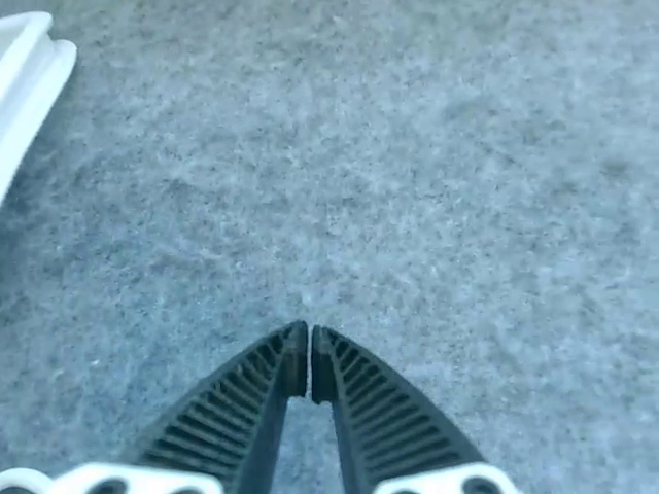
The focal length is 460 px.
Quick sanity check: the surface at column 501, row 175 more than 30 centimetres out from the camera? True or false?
False.

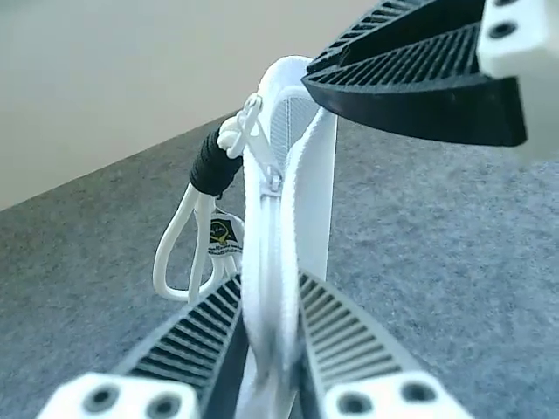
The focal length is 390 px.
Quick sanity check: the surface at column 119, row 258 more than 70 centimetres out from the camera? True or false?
False.

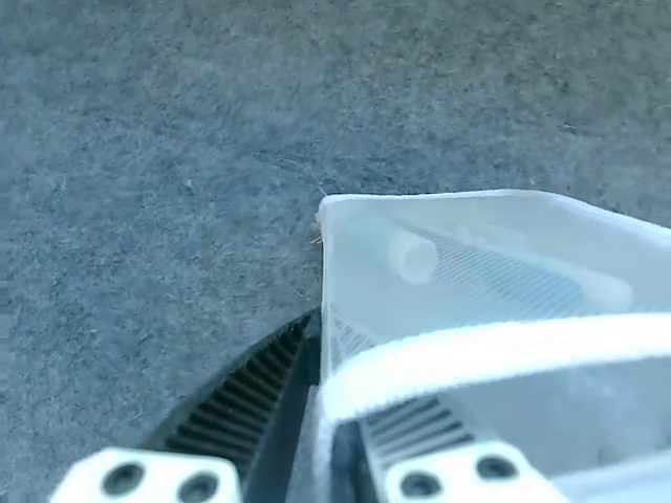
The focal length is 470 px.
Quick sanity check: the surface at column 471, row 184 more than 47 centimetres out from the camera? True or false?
False.

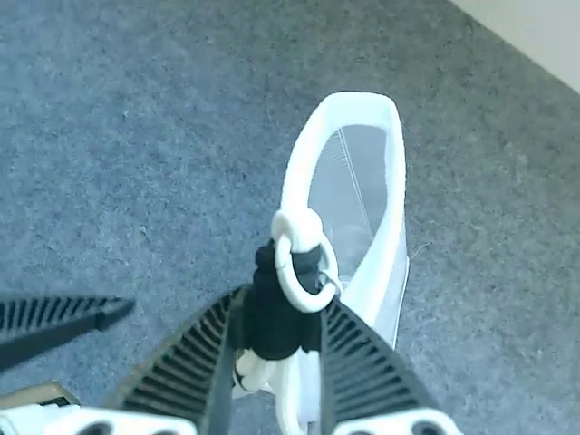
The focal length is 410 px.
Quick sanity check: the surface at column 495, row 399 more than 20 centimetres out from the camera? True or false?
True.

